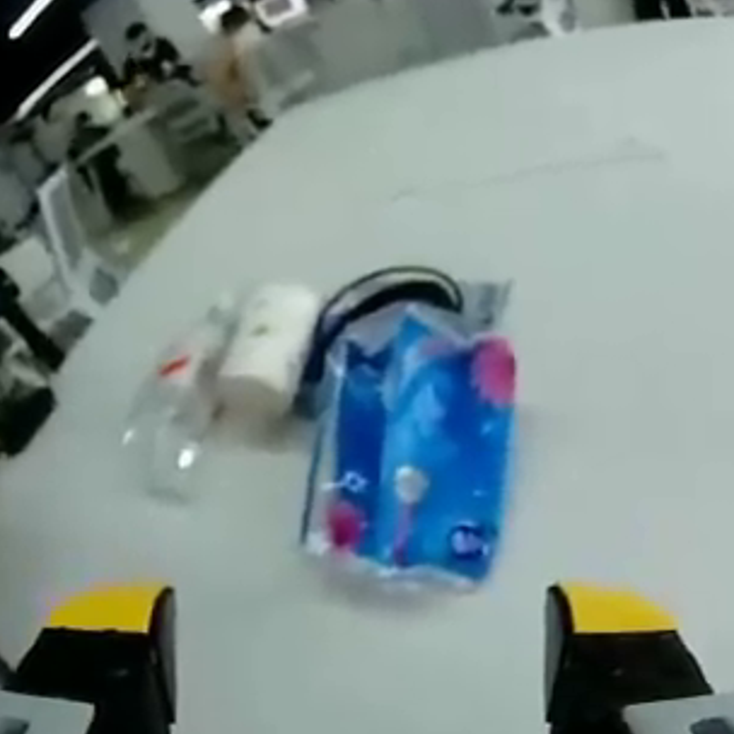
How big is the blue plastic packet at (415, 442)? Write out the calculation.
Actual span: about 13.5 cm
Edge pixels: (393, 574), (437, 315)
Span in the image = sqrt((437 - 393)^2 + (574 - 315)^2) = 263 px
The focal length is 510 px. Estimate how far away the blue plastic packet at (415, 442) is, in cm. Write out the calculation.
Depth = focal length * actual span / span in the image = 510 * 13.5 / 263 = 26.2 cm
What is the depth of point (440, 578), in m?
0.230
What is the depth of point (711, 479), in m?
0.202
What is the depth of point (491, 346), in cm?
26.7
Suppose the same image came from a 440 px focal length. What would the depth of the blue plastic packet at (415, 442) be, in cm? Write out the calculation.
Depth = focal length * actual span / span in the image = 440 * 13.5 / 263 = 22.6 cm
